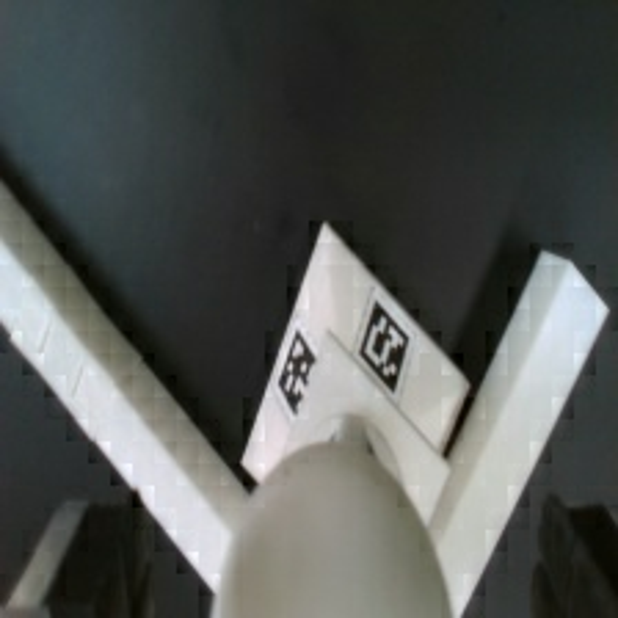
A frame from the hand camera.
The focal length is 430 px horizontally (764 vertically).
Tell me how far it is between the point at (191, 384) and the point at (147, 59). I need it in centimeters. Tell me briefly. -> Approximately 9.8 centimeters.
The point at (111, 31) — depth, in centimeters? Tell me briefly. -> It's roughly 22.6 centimeters from the lens.
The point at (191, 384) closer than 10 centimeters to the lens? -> Nope
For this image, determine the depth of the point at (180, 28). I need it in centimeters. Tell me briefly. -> 22.3 centimeters or so.
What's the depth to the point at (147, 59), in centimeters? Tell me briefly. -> Roughly 22.5 centimeters from the viewpoint.
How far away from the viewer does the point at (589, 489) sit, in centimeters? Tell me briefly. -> It's 22.4 centimeters away.
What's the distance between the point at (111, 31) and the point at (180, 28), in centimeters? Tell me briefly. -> It comes to 3.7 centimeters.
